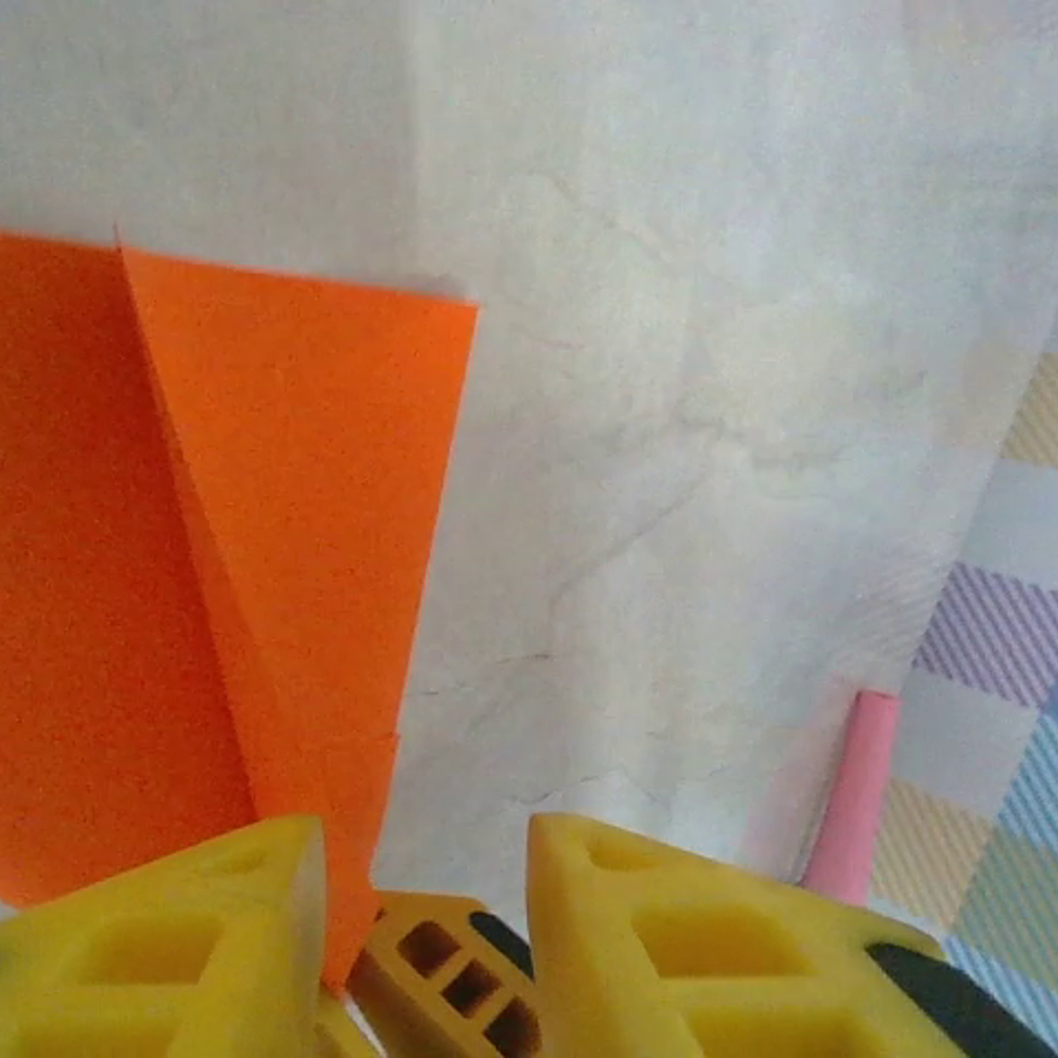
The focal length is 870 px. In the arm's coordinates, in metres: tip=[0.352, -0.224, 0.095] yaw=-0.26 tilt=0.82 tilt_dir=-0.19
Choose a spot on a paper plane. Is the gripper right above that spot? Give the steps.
Paper plane: pixel (276, 508)
Going straight down, the gripper lands at: (87, 629)
Error right in the picture ≈ 0.038 m
Error up in the picture ≈ 0.010 m
Picture right, in the arm's axes = (cos(yaw), sin(yaw)) = (cos(-0.26), sin(-0.26)) = (0.966, -0.257)
Picture up, in the arm's axes = (-sin(yaw), cos(yaw)) = (0.257, 0.966)
Move = error right · picture right + error up · picture up = 0.038 · (0.966, -0.257) + 0.010 · (0.257, 0.966) = (0.039, 0.000) m
Goal = tip + move = (0.352, -0.224) + (0.039, 0.000) = (0.391, -0.224) m
Length of the move = √(0.039² + 0.000²) = 0.039 m
Lined up (within 0.02 m)? 0.039 ≥ 0.02, so no
